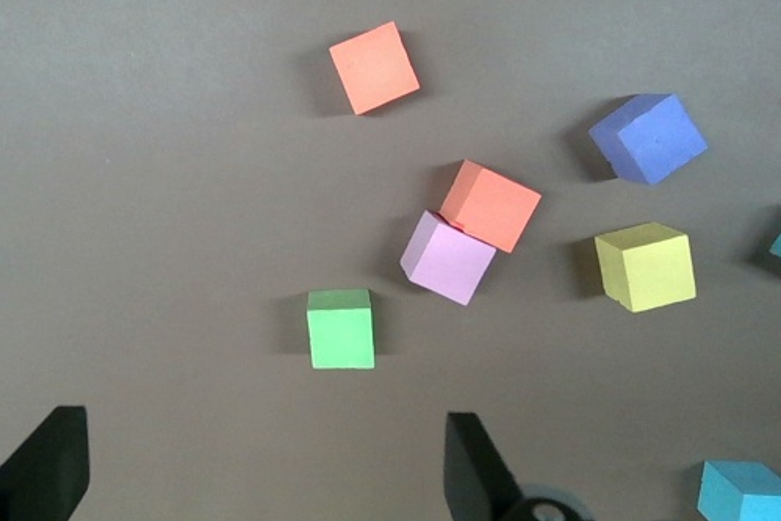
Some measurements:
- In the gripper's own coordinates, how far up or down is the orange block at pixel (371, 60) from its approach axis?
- 163 millimetres up
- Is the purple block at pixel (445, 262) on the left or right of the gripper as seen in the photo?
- right
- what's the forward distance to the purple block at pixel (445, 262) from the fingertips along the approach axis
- ~387 millimetres
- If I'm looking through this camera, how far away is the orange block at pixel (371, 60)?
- ~524 millimetres
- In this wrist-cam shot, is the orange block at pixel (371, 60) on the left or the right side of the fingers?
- right
